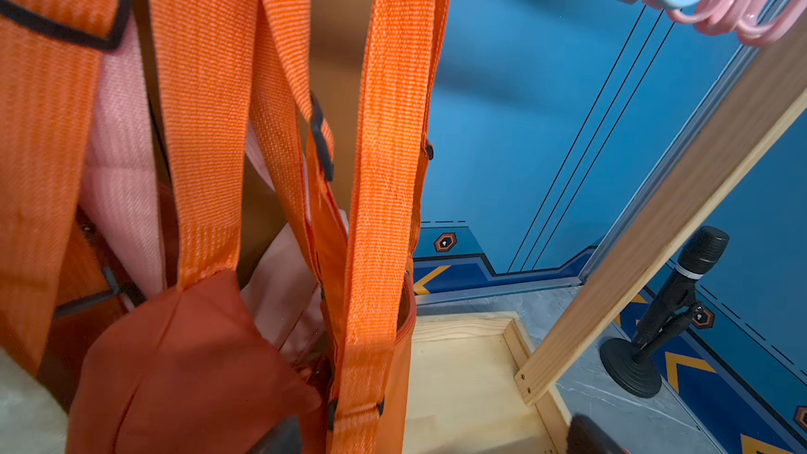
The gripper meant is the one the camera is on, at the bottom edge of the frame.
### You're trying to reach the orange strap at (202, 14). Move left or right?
Left.

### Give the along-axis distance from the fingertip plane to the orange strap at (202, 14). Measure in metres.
0.07 m.

